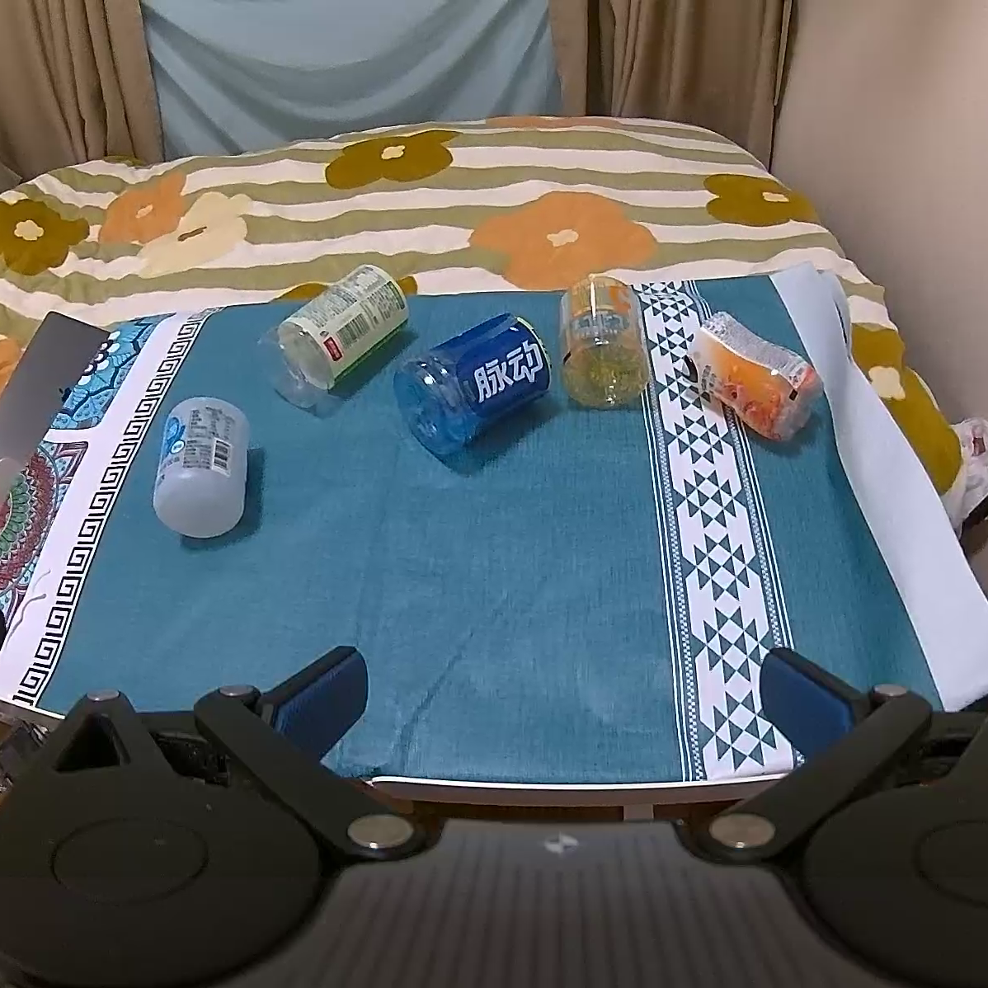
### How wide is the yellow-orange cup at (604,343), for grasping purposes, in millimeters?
about 53mm

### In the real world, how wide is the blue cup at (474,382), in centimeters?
about 6.1cm

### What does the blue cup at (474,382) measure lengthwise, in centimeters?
about 10.3cm

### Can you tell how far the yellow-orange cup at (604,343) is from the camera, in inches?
about 15.2in

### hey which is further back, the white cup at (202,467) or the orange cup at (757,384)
the orange cup

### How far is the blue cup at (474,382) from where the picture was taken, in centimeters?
about 36.0cm

